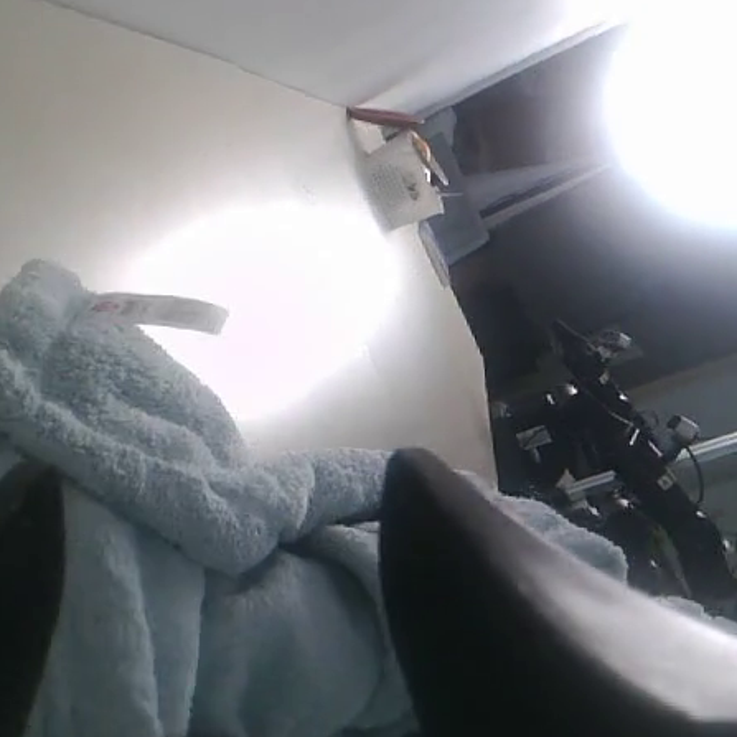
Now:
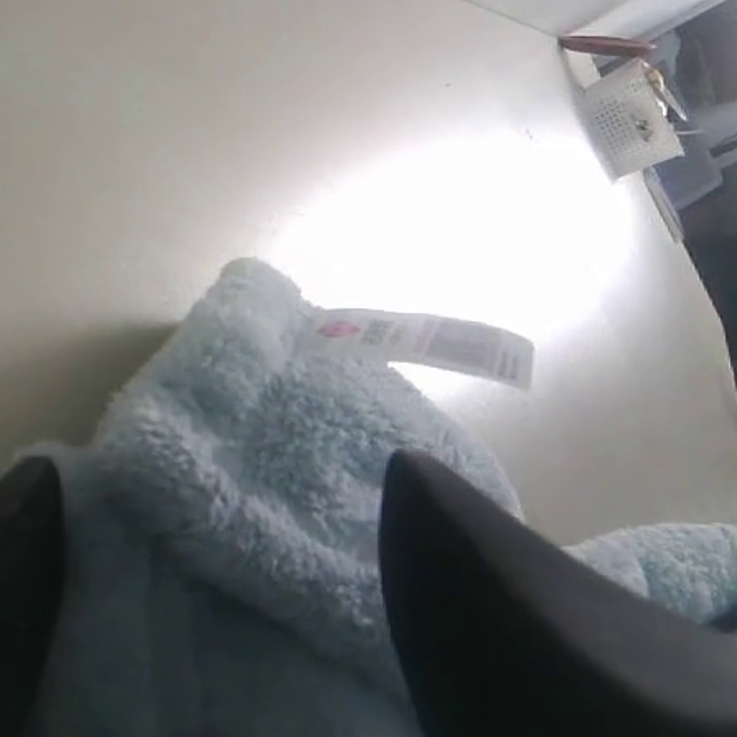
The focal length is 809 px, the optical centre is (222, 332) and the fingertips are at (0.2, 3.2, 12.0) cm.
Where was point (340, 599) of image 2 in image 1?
[105, 458]
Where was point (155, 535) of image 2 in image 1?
out of view
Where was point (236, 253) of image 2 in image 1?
[35, 256]
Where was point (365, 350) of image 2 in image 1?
[122, 318]
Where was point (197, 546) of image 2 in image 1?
[16, 424]
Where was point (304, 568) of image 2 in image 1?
[83, 439]
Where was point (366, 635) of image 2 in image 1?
[120, 480]
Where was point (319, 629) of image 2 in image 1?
[91, 475]
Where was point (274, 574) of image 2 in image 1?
[64, 442]
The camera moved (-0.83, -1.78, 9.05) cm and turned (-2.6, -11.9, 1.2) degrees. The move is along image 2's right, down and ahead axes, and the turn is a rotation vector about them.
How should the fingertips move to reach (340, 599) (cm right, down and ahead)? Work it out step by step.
Same point in image 1: (105, 458)
Lens distortion: small
With the camera's turn undone = (105, 458) rotated by (2.6, 11.9, -1.2) degrees = (276, 420)
Disparity in y = 420 - 599 = -179 px
Pixels from centre = 420 - 332 = 88 px
Depth = (focal length * move down - pixels from centre * move ahead) / disparity = (809 * (-1.78) - 88 * 9.05) / (-179) = (-1440.02 - 796.4) / (-179) = -2236.42 / (-179) = 12.5 cm
Right of the camera = (x - centre x) * depth / focal length = (340 - 222) * 12.5 / 809 = 1.8 cm
Down from the camera = (y - centre y) * depth / focal length = (599 - 332) * 12.5 / 809 = 4.1 cm
From the fingertips = (right, down, depth) - fingertips = (1.8, 4.1, 12.5) - (0.2, 3.2, 12.0) = (1.6, 0.9, 0.5) cm
Between the fingers? maybe
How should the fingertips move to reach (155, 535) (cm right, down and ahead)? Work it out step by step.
Same point in image 1: out of view, so can't triangulate
Depth by eye ~ 12.4 cm
Right of the camera = (x - centre x) * depth / focal length = (155 - 222) * 12.4 / 809 = -1.0 cm
Down from the camera = (y - centre y) * depth / focal length = (535 - 332) * 12.4 / 809 = 3.1 cm
From the fingertips = (right, down, depth) - fingertips = (-1.0, 3.1, 12.4) - (0.2, 3.2, 12.0) = (-1.2, -0.1, 0.4) cm
Between the fingers? yes
